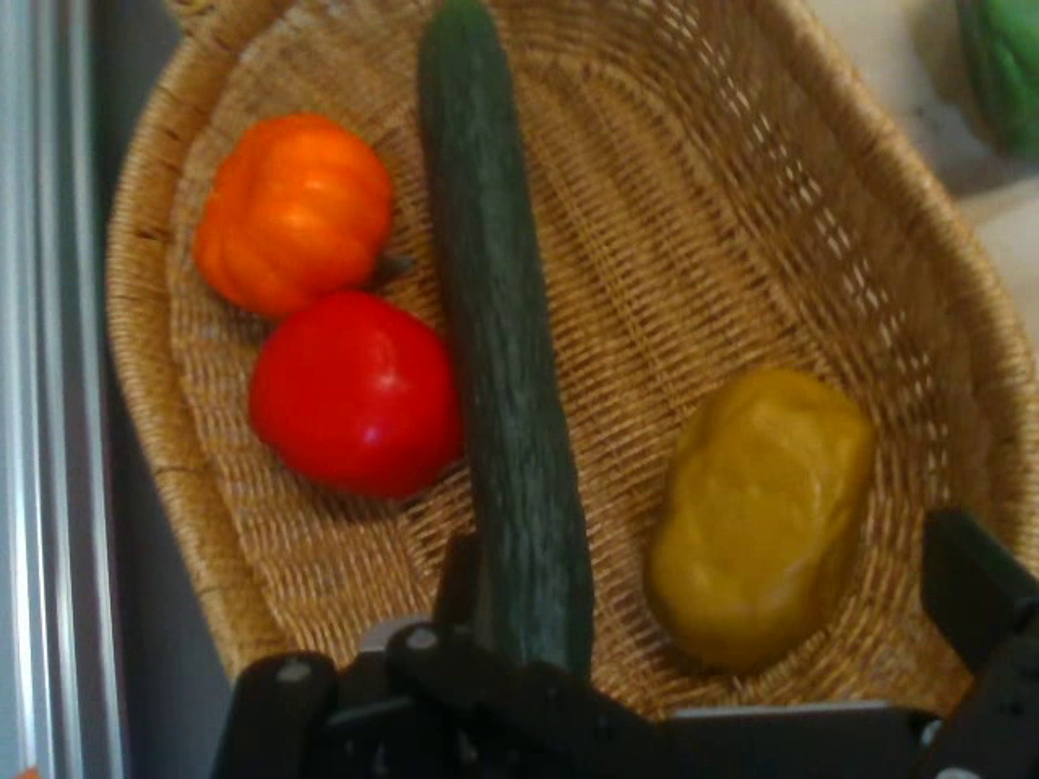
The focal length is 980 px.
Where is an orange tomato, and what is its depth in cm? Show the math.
Pixel: (296, 211)
Edges: (256, 312), (336, 124)
Apparent span = √((336 − 256)² + (312 − 124)²) = 204 px
Real span ≈ 7.5 cm
Distance from the camera = focal length × real span / apparent span = 980 × 7.5 / 204 = 36.0 cm
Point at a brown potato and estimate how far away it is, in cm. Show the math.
Pixel: (763, 512)
Edges: (722, 671), (797, 368)
Apparent span = √((797 − 722)² + (671 − 368)²) = 312 px
Real span ≈ 9.5 cm
Distance from the camera = focal length × real span / apparent span = 980 × 9.5 / 312 = 29.8 cm
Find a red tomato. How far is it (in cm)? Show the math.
Pixel: (354, 395)
Edges: (280, 324), (439, 473)
Apparent span = √((439 − 280)² + (473 − 324)²) = 218 px
Real span ≈ 7.7 cm
Distance from the camera = focal length × real span / apparent span = 980 × 7.7 / 218 = 34.6 cm
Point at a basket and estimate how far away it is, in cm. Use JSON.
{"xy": [732, 195], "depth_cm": 35.7}
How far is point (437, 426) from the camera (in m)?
0.338
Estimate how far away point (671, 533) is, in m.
0.295
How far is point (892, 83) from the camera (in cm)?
35.3
